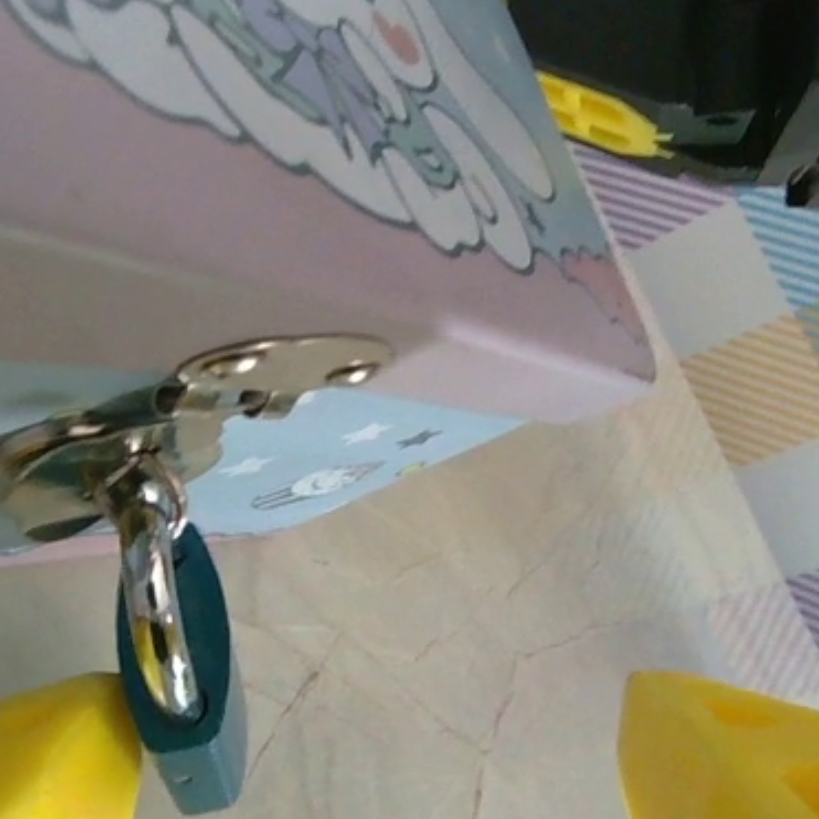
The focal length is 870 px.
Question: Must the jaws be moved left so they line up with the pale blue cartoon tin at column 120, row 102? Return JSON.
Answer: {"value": true}

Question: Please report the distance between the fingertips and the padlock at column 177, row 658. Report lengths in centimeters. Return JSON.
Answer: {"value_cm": 2.6}

